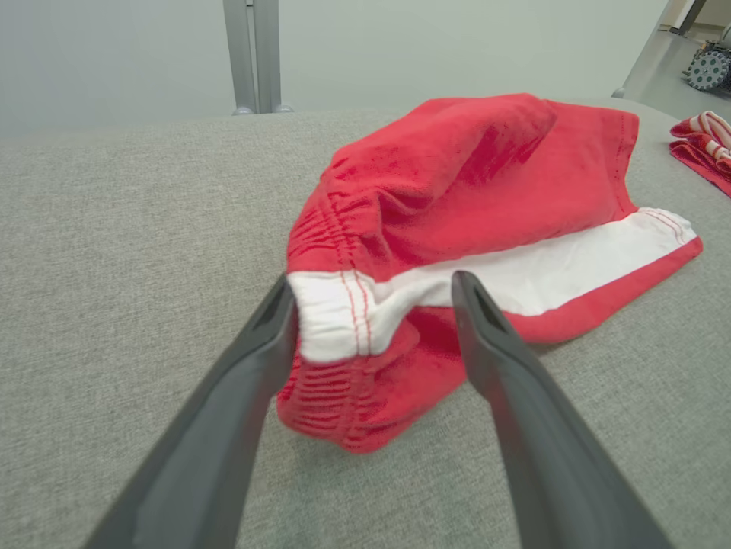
**Question:** What distance separates the gathered waistband seen at [333, 321] from the camera? Tell me briefly.
**Answer:** Approximately 9.1 cm.

**Question:** Tell me how far into the scene the surface at [163, 205] sits, measured from the camera. Answer in a sentence.
**Answer:** I'd estimate 22.7 cm.

**Question:** Say how far the surface at [163, 205] is from the gathered waistband seen at [333, 321]. Answer in a sentence.
**Answer:** The distance is about 18.7 cm.

**Question:** The surface at [90, 281] is how far from the camera? Tell me briefly.
**Answer:** Estimated at 18.2 cm.

**Question:** The surface at [250, 58] is how far from the surface at [547, 315]? Tell me briefly.
**Answer:** Close to 60.2 cm.

**Question:** In this picture, how far from the camera is the surface at [547, 315]? Answer in a sentence.
**Answer:** The surface at [547, 315] sits about 19.0 cm away.

**Question:** At what distance from the camera does the surface at [502, 208] appear? Tell me briefly.
**Answer:** 17.9 cm or so.

**Question:** From this vantage point, how far off is the surface at [250, 58]? Answer in a sentence.
**Answer:** The depth is 57.7 cm.

